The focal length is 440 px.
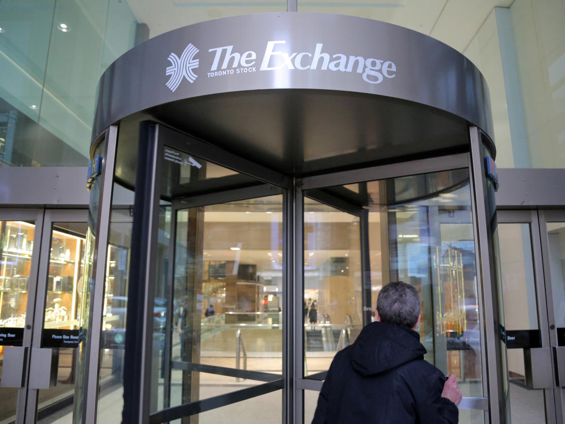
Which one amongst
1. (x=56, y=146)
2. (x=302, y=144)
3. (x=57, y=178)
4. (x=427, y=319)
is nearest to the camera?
(x=302, y=144)

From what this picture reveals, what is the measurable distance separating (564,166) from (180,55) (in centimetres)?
533

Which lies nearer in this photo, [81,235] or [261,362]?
[261,362]

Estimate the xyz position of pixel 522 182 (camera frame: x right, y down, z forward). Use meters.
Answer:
(2.22, -0.28, 4.01)

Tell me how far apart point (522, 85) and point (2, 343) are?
6827mm

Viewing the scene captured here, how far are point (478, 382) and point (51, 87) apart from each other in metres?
5.60

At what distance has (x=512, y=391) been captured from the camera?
646 centimetres

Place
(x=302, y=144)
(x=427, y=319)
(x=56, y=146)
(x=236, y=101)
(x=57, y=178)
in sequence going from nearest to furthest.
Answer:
(x=236, y=101) → (x=302, y=144) → (x=427, y=319) → (x=57, y=178) → (x=56, y=146)

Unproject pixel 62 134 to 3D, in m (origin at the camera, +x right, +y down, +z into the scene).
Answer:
(-2.65, -0.93, 5.39)

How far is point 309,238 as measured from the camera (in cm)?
353

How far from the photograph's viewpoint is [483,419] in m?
2.79

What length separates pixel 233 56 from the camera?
6.21ft

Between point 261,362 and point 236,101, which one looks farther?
point 261,362

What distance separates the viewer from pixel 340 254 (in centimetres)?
358

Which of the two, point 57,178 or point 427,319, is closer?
point 427,319

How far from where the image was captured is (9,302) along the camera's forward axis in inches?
173

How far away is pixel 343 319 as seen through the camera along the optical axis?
11.5ft

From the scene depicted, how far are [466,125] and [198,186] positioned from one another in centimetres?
161

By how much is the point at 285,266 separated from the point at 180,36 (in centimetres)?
196

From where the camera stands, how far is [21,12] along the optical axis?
5.72 metres

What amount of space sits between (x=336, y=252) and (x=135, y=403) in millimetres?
2019

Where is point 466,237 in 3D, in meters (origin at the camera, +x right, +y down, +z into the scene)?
(1.16, 0.16, 2.74)

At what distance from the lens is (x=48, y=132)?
17.5 ft
